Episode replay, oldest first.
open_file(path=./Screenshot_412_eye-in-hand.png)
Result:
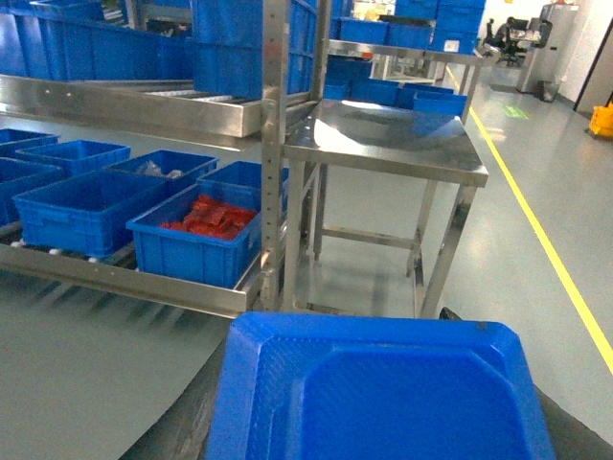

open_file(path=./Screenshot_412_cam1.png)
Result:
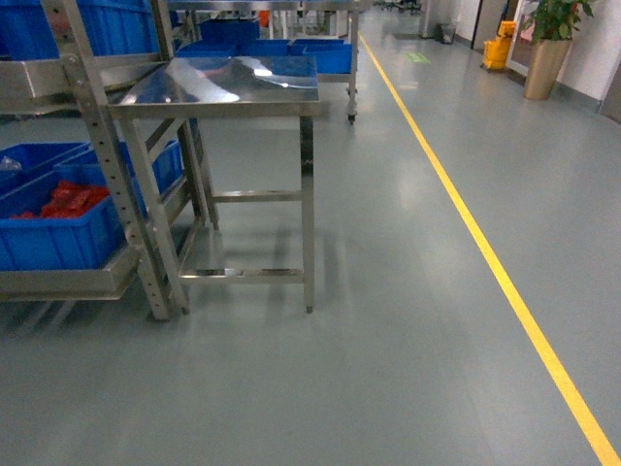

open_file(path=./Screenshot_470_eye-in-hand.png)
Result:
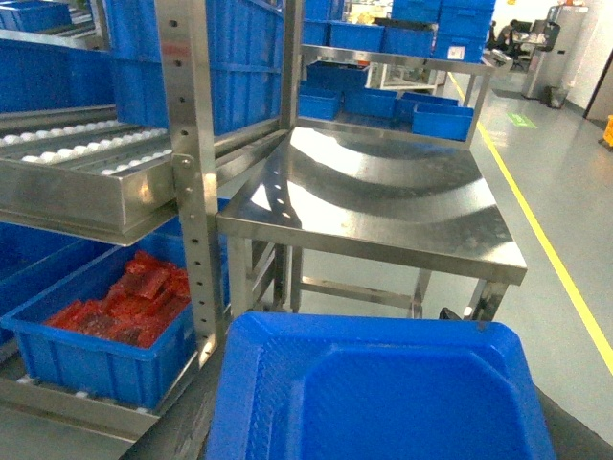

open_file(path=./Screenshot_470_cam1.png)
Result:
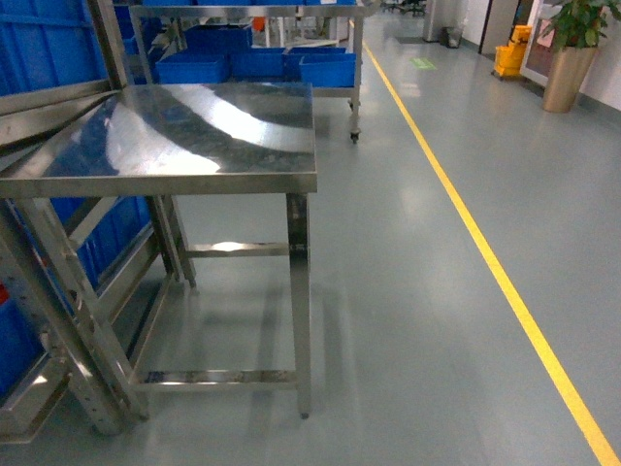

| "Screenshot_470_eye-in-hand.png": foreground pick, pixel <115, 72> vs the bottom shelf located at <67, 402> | the bottom shelf located at <67, 402> |
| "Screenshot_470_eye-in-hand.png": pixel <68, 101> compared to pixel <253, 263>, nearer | pixel <253, 263> |
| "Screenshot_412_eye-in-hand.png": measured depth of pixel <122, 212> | 132 cm |
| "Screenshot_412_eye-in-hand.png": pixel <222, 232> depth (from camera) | 139 cm |
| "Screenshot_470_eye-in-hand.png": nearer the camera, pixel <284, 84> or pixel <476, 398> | pixel <476, 398> |
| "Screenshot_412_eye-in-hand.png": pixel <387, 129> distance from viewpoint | 128 cm |
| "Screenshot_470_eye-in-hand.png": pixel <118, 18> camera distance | 91 cm |
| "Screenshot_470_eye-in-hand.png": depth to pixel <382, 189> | 88 cm |
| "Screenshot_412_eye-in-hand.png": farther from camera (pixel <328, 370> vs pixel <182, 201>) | pixel <182, 201> |
